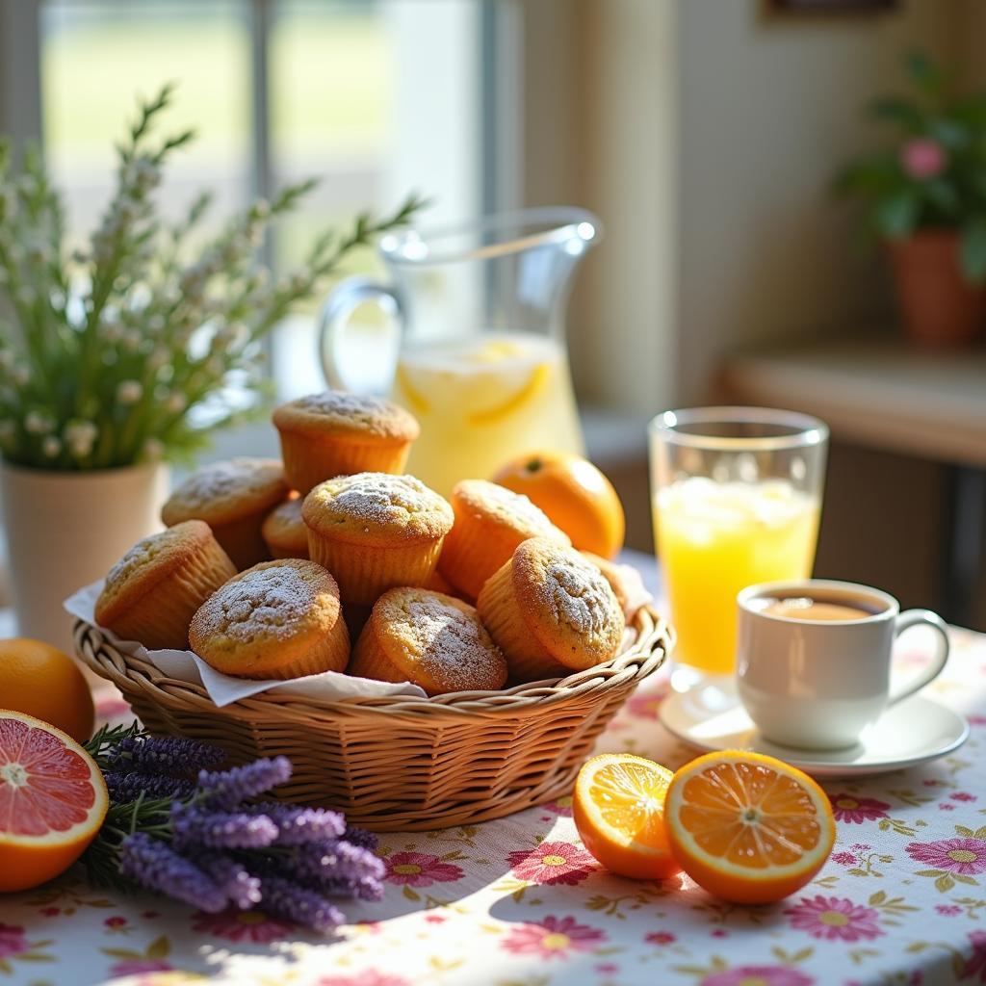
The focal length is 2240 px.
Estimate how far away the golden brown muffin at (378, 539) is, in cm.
102.8
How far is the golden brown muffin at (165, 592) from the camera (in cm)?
103.4
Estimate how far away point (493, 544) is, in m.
1.06
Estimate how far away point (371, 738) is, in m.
1.00
